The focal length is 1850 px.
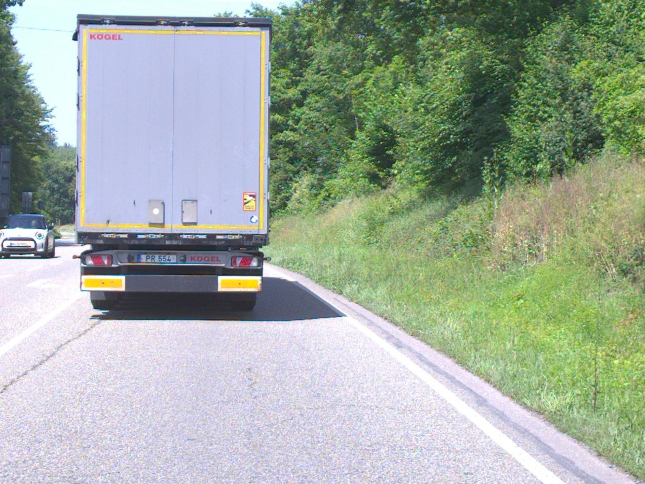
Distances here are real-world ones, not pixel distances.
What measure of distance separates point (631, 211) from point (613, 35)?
52.3 feet

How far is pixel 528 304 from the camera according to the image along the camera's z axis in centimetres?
2457

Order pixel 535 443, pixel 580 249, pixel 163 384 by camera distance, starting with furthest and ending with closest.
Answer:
pixel 580 249 > pixel 163 384 > pixel 535 443

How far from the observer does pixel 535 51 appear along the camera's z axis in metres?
46.4

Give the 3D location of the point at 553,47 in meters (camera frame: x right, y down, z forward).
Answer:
(4.86, -4.07, 39.20)

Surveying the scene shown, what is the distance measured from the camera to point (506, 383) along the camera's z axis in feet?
52.4

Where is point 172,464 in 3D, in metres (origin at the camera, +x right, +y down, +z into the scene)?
(-0.89, 1.31, 11.02)

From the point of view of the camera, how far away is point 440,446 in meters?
12.1

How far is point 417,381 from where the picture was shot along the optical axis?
1633 cm

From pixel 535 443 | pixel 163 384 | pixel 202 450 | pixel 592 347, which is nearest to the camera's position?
pixel 202 450

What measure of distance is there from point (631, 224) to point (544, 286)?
9.31 feet

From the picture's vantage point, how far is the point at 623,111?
3129cm

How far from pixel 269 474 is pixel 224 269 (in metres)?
15.0

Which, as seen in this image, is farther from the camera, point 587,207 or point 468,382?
point 587,207

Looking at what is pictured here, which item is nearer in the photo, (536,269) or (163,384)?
(163,384)

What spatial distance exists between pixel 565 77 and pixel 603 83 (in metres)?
1.26

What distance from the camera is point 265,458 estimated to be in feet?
36.9

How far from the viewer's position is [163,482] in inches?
399

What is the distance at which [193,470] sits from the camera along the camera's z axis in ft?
35.0

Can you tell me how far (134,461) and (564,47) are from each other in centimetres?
2741

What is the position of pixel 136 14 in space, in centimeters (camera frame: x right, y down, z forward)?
(-237, -289, 2358)

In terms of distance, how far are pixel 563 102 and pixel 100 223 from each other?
57.6 feet

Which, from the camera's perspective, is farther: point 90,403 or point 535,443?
point 90,403
